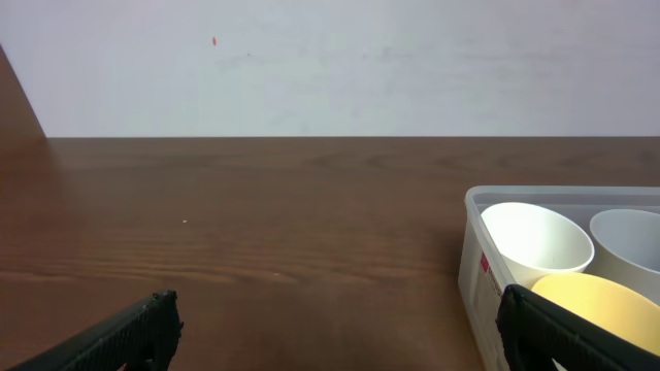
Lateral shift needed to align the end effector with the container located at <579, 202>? Right 20.4 cm.
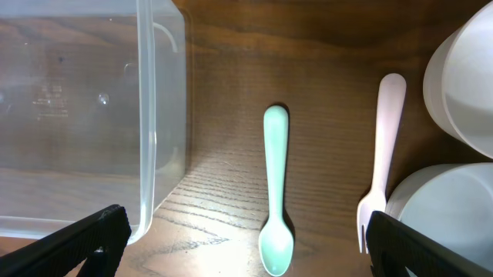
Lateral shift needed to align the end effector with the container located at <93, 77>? Left 15.2 cm.
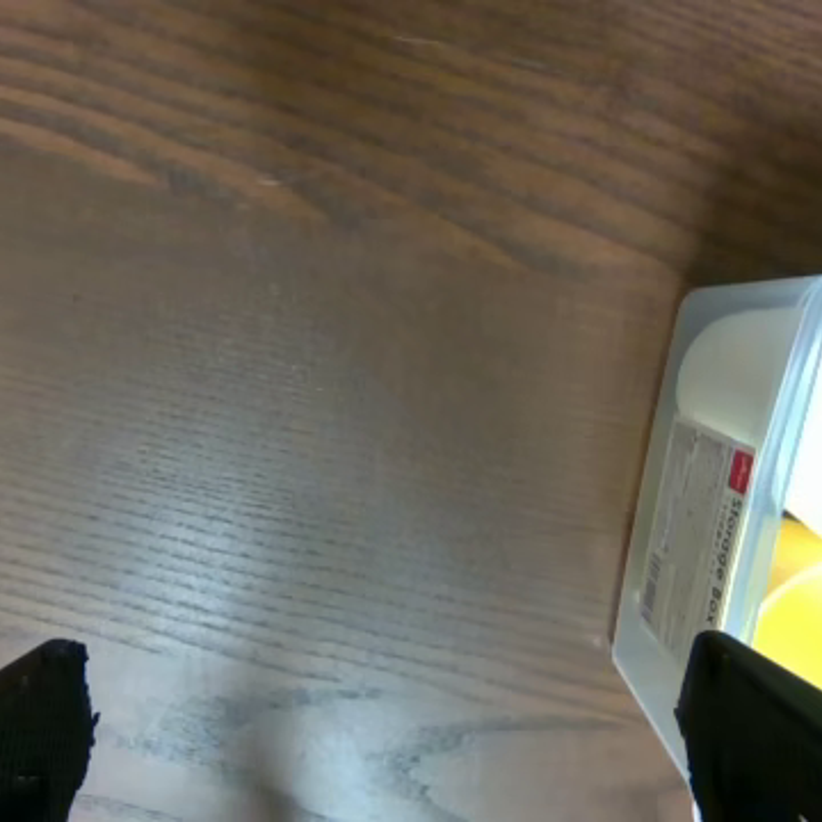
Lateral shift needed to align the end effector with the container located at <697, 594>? Right 10.4 cm.
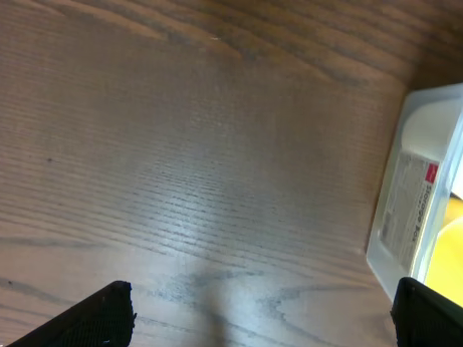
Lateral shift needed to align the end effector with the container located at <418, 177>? Right 11.5 cm.
